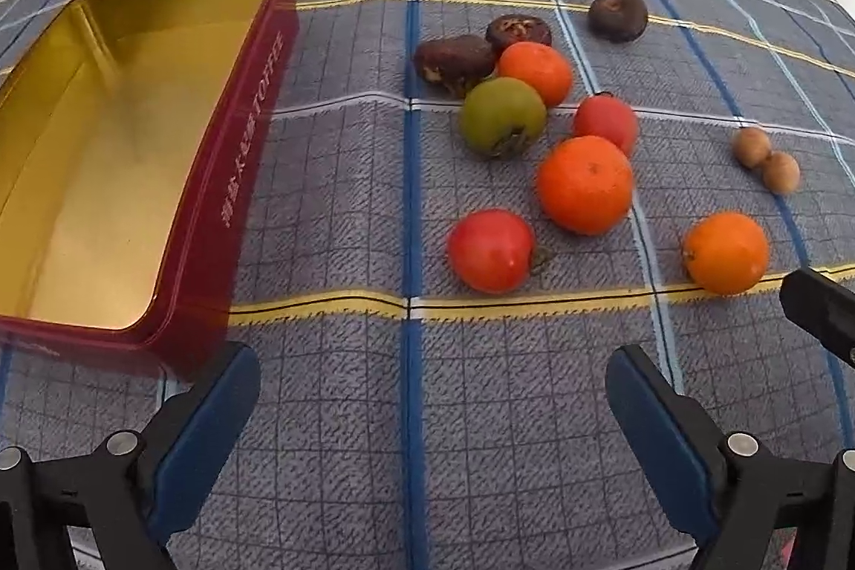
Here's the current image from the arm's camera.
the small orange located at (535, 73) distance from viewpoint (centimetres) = 21
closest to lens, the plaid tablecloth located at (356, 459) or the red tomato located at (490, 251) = plaid tablecloth
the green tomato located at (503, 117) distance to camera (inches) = 7
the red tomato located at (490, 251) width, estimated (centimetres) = 3
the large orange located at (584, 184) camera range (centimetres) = 17
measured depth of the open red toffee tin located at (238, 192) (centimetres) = 18
